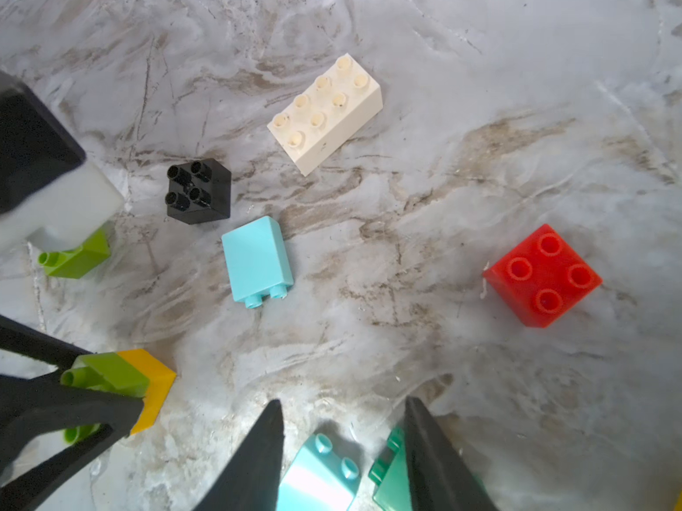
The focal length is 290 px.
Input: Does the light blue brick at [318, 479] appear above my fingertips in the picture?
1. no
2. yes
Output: 1. no
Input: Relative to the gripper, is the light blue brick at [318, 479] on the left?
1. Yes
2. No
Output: 1. Yes
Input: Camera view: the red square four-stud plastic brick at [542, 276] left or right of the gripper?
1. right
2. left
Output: 1. right
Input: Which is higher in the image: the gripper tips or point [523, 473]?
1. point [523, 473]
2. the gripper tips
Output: 2. the gripper tips
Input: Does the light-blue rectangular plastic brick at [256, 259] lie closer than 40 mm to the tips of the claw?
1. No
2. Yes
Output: 1. No
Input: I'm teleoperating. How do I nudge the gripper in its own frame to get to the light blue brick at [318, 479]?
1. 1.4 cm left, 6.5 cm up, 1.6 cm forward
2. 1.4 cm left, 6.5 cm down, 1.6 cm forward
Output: 2. 1.4 cm left, 6.5 cm down, 1.6 cm forward
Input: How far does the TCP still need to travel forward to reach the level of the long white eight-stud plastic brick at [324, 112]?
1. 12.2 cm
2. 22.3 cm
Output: 1. 12.2 cm
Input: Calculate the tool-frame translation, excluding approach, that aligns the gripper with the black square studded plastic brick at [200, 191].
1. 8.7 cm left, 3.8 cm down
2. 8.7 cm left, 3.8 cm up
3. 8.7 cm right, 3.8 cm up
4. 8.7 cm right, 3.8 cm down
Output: 2. 8.7 cm left, 3.8 cm up
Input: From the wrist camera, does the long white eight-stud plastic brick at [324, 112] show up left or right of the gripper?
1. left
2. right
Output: 1. left
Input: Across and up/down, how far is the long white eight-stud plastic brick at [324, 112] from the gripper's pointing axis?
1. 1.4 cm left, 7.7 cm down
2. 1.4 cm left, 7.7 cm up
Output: 2. 1.4 cm left, 7.7 cm up
